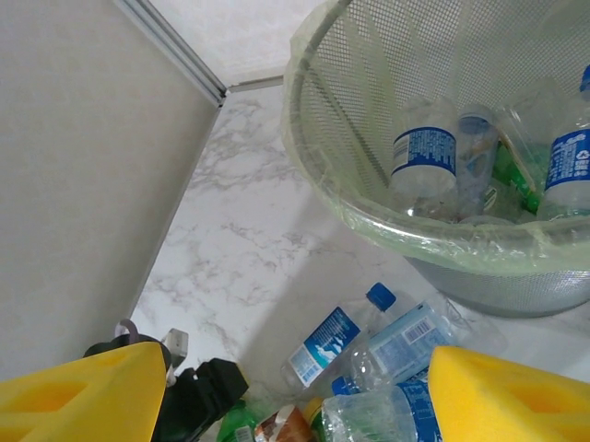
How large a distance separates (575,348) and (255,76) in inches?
29.45

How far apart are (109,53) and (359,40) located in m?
0.58

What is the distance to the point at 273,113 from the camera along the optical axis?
0.73 m

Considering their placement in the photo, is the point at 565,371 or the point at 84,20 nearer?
the point at 565,371

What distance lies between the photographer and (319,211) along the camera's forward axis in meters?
0.57

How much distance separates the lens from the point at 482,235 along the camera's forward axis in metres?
0.16

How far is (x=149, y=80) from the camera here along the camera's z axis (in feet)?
2.50

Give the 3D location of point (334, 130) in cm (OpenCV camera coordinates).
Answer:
(3.3, -7.8, 30.0)

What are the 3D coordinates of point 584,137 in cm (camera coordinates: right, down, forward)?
(21.0, -6.3, 26.1)

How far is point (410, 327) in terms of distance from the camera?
37.4cm

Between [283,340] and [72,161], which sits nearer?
[283,340]

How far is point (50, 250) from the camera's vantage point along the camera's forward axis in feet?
2.03

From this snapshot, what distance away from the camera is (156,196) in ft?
2.60

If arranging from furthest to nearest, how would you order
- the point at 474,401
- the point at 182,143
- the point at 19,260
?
the point at 182,143
the point at 19,260
the point at 474,401

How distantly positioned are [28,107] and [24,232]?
0.20 metres

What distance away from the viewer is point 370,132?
353 mm

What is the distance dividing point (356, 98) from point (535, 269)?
0.716 ft
